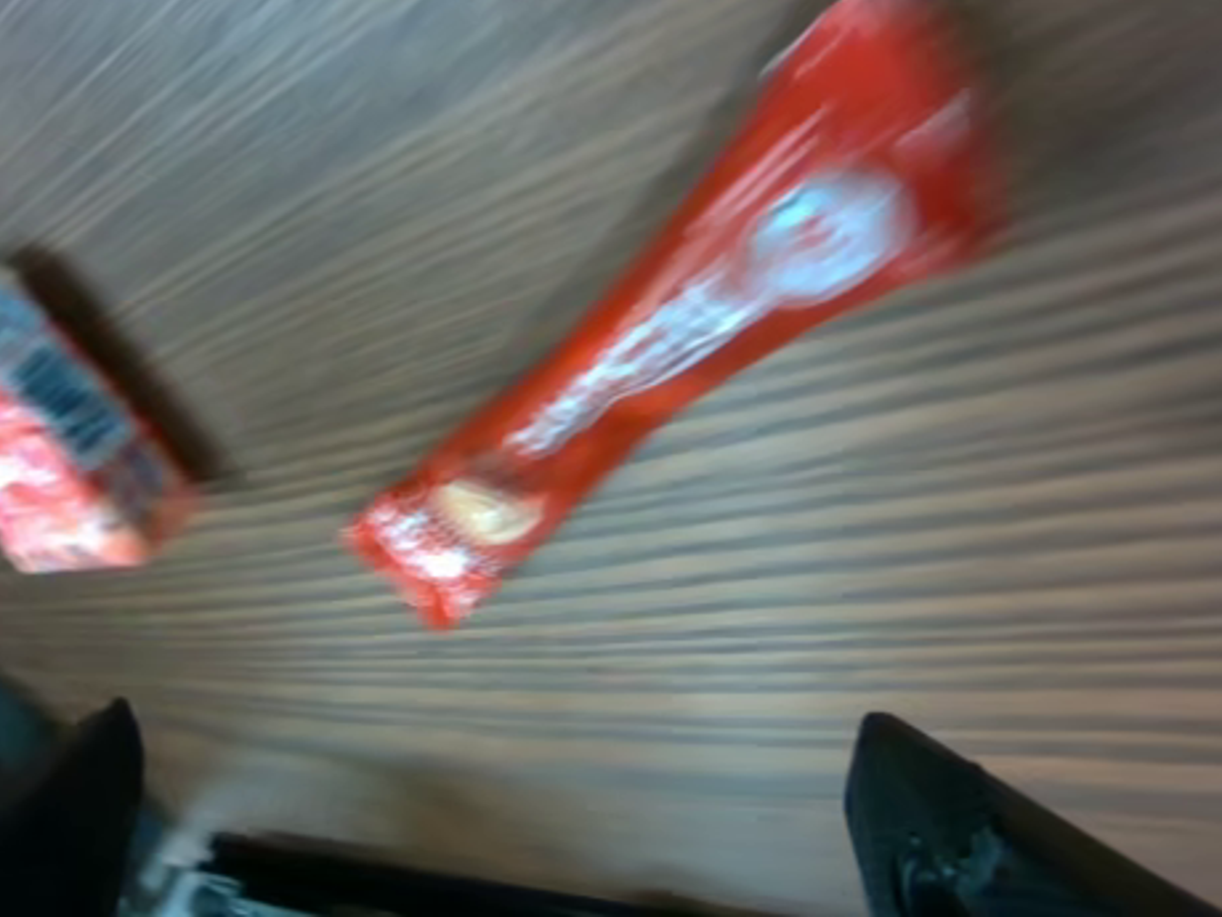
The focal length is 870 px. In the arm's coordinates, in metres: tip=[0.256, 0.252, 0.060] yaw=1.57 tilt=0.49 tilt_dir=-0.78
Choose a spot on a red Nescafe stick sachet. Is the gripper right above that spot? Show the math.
Red Nescafe stick sachet: at (702, 291)
Where the gripper would land: (629, 418)
Gap right in the picture ≈ 0.007 m
Gap up in the picture ≈ 0.026 m
Picture right, in the arm's axes = (cos(yaw), sin(yaw)) = (cos(1.57), sin(1.57)) = (0.001, 1.000)
Picture up, in the arm's axes = (-sin(yaw), cos(yaw)) = (-1.000, 0.001)
Move = gap right × picture right + gap up × picture up = 0.007 × (0.001, 1.000) + 0.026 × (-1.000, 0.001) = (-0.026, 0.007) m
New position = tip + move = (0.256, 0.252) + (-0.026, 0.007) = (0.230, 0.259) m
Distance to move = √((-0.026)² + 0.007²) = 0.027 m
Lined up (within 0.02 m)? 0.027 ≥ 0.02, so no
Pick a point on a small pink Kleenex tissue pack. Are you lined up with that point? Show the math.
Small pink Kleenex tissue pack: at (11, 413)
Where the gripper would land: (629, 418)
Gap right in the picture ≈ -0.127 m
Gap up in the picture ≈ -0.032 m
Picture right, in the arm's axes = (cos(yaw), sin(yaw)) = (cos(1.57), sin(1.57)) = (0.001, 1.000)
Picture up, in the arm's axes = (-sin(yaw), cos(yaw)) = (-1.000, 0.001)
Move = gap right × picture right + gap up × picture up = -0.127 × (0.001, 1.000) + (-0.032) × (-1.000, 0.001) = (0.032, -0.127) m
New position = tip + move = (0.256, 0.252) + (0.032, -0.127) = (0.288, 0.125) m
Distance to move = √(0.032² + (-0.127)²) = 0.131 m
Lined up (within 0.02 m)? 0.131 ≥ 0.02, so no
